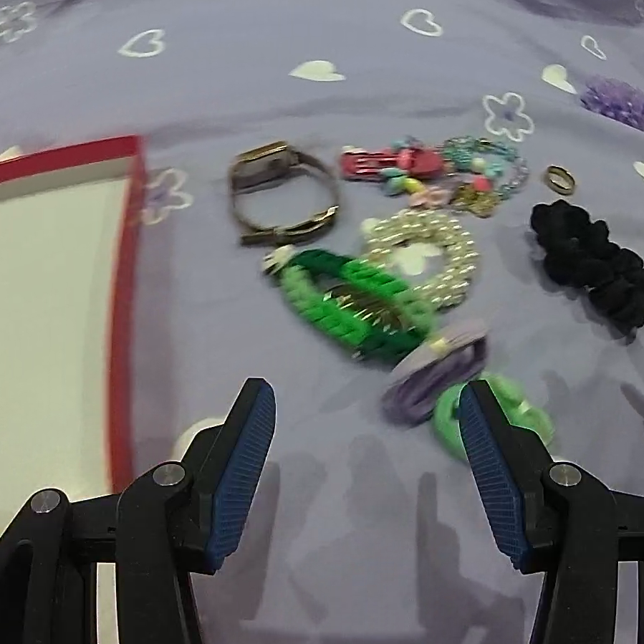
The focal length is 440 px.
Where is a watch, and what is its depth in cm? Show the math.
Pixel: (269, 163)
Edges: (231, 198), (338, 186)
Apparent size = √((338 - 231)² + (198 - 186)²) = 108 px
Physical size ≈ 6.1 cm
Depth = focal length × physical size / apparent size = 440 × 6.1 / 108 = 24.9 cm
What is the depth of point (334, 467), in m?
0.161
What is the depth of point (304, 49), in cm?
30.6
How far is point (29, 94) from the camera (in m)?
0.245
